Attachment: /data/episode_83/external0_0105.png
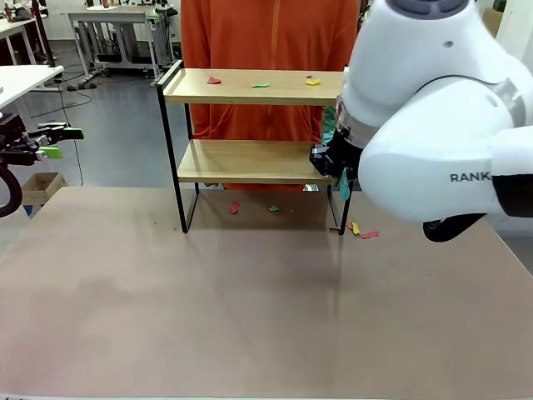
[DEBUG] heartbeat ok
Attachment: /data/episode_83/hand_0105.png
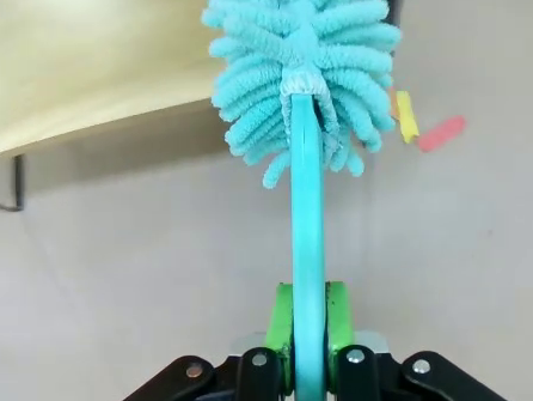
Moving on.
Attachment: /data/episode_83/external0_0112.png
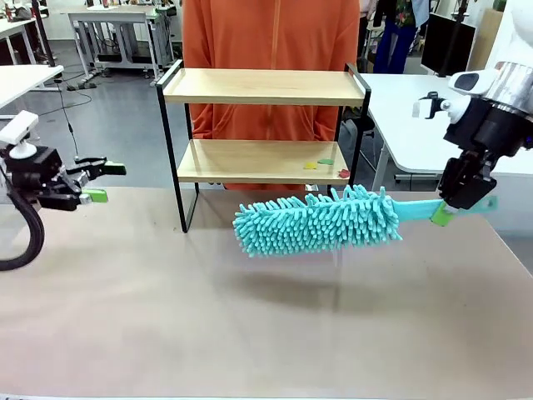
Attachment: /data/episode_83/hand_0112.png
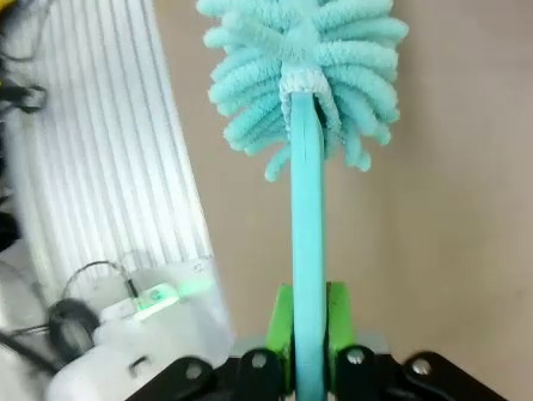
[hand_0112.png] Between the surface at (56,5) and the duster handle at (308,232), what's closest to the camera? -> The duster handle at (308,232)
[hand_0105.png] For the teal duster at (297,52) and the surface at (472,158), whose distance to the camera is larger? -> The surface at (472,158)
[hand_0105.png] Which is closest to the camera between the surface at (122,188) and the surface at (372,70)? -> The surface at (372,70)
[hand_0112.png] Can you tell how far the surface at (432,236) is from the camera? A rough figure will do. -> 35 cm
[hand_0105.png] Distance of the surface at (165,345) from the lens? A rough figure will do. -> 40 cm
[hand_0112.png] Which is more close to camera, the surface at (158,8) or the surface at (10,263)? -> The surface at (158,8)
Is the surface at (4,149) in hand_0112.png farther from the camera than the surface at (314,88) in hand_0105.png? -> Yep
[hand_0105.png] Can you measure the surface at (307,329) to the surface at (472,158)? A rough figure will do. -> 33 cm
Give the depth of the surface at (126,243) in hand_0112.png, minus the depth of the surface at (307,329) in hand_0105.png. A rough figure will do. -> 53 cm
